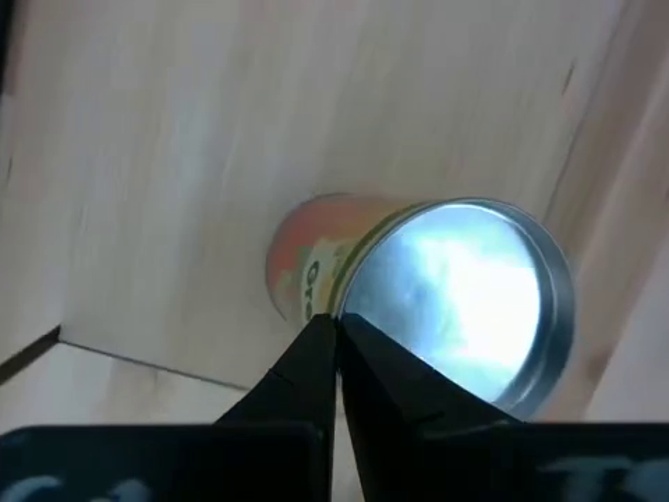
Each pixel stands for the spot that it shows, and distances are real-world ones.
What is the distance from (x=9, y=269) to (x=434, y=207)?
258mm

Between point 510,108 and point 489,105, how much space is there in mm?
45

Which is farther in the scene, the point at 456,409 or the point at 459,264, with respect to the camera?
the point at 459,264

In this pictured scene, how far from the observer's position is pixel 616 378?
305 millimetres

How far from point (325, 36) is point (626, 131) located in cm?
18.9

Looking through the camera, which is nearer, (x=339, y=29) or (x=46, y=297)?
(x=339, y=29)

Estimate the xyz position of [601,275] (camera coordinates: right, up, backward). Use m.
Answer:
(0.164, -0.015, -0.292)

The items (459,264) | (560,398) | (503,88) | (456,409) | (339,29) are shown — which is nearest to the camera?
(456,409)

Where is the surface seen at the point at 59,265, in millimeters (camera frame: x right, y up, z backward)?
(-164, -9, -254)

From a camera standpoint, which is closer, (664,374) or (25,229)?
(25,229)

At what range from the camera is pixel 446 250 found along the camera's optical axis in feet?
0.43

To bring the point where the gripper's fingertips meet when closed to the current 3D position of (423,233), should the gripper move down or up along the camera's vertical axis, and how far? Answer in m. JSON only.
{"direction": "up", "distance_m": 0.025}

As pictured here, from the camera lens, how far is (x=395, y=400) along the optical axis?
0.218 feet

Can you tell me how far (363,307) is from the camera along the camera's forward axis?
5.07 inches

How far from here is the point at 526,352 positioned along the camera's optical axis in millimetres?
138

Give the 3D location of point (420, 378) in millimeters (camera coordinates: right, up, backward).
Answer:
(13, -20, -72)

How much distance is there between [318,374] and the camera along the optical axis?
0.07 metres

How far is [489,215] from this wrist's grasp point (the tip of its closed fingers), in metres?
0.06

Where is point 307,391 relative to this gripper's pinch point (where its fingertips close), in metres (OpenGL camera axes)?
(-0.004, -0.001, 0.043)

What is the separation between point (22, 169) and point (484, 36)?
0.26 metres

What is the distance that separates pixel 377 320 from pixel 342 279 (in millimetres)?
23

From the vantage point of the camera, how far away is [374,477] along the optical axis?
0.08 m

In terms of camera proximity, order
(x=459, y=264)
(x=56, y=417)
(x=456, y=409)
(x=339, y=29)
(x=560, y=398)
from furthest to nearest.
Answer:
(x=560, y=398)
(x=56, y=417)
(x=339, y=29)
(x=459, y=264)
(x=456, y=409)

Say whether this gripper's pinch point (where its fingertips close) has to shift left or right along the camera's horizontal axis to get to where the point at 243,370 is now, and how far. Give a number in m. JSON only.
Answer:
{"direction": "left", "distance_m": 0.048}

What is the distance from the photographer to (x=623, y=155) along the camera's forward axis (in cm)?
28.0

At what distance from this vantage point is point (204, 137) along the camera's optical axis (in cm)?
21.2

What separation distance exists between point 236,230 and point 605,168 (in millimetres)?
220
